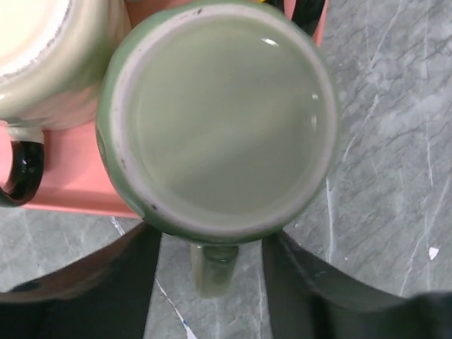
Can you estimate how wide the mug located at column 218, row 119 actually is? 0.076 m
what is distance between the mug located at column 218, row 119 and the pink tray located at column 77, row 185 0.113 m
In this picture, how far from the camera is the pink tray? 0.183 m
